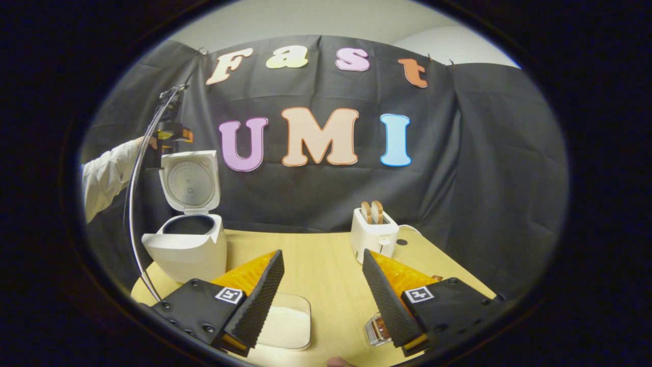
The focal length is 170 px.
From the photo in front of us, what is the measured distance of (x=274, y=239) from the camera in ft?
2.207

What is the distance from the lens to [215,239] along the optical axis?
0.358 metres

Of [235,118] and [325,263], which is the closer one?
[325,263]

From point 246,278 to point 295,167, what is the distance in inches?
28.97

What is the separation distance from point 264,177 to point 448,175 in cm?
106.9

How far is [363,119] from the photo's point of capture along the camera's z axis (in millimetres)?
745

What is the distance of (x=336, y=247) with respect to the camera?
2.093 feet

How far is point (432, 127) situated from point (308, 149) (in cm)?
73.1

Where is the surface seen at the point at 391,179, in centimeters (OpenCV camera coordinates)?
(34.5, -5.1, 82.2)

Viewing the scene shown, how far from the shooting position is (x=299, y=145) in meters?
0.761

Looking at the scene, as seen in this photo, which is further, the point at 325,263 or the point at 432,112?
the point at 432,112

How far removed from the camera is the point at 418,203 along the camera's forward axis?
2.789 feet

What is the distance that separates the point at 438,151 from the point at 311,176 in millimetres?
752

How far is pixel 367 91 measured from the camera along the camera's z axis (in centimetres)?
70.7

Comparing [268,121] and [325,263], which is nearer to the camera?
[325,263]

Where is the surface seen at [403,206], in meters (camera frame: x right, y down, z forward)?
(0.433, 0.122, 0.849)

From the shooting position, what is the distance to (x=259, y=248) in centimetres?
58.7

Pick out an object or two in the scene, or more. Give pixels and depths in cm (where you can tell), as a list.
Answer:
- rice tray [285, 326]
- toaster [374, 234]: 47.7 cm
- table [321, 264]: 52.0 cm
- rice cooker [185, 245]
- chopstick holder [375, 328]
